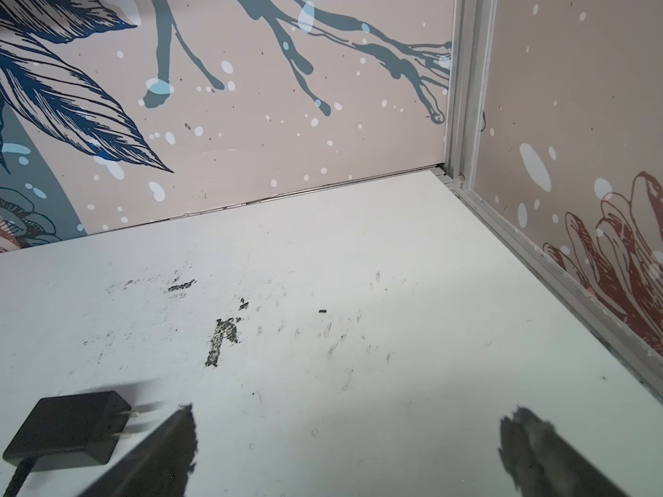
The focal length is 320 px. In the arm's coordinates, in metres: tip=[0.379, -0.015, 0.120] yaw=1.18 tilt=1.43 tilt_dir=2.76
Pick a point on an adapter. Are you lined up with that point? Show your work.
Adapter: at (70, 430)
Going straight down, the gripper lands: below the image
Offset right in the image ≈ -0.178 m
Offset up in the image ≈ 0.050 m
Image right, in the arm's axes = (cos(yaw), sin(yaw)) = (cos(1.18), sin(1.18)) = (0.381, 0.925)
Image up, in the arm's axes = (-sin(yaw), cos(yaw)) = (-0.925, 0.381)
Move = offset right × image right + offset up × image up = -0.178 × (0.381, 0.925) + 0.050 × (-0.925, 0.381) = (-0.114, -0.146) m
New position = tip + move = (0.379, -0.015) + (-0.114, -0.146) = (0.265, -0.161) m
Length of the move = √((-0.114)² + (-0.146)²) = 0.185 m
Lined up (within 0.02 m)? 0.185 ≥ 0.02, so no
